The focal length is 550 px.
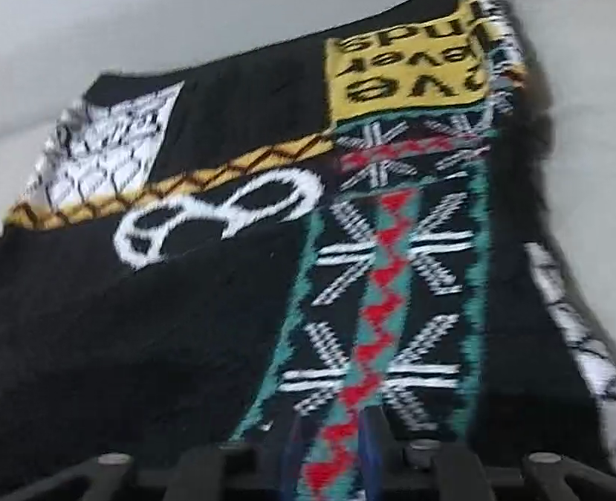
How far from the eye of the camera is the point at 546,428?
0.174 meters

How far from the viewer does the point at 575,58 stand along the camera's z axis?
0.329 meters

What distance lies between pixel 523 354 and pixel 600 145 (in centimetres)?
14.7

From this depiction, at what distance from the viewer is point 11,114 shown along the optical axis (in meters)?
0.702

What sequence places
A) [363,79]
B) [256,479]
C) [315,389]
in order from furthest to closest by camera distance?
[363,79]
[315,389]
[256,479]

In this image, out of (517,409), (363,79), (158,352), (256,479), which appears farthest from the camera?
(363,79)

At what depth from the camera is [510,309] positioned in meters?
0.213

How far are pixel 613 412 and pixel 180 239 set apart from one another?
283 mm

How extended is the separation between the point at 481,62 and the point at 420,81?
1.89 inches

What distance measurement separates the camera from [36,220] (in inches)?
17.88

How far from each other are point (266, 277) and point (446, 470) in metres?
0.202

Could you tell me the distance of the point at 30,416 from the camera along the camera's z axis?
27.1 centimetres

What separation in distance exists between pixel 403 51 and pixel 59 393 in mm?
355

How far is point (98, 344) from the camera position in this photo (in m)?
0.300

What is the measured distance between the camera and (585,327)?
0.660ft

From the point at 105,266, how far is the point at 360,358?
223 millimetres

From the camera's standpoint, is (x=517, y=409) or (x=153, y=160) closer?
(x=517, y=409)

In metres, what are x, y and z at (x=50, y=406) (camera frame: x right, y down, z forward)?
(-0.142, 0.083, 0.274)

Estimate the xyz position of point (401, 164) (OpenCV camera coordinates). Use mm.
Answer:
(58, -54, 345)

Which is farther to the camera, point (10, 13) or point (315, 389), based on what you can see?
point (10, 13)

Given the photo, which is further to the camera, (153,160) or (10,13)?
(10,13)

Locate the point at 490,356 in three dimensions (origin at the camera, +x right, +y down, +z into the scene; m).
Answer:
(0.070, 0.040, 0.202)

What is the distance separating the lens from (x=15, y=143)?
655mm
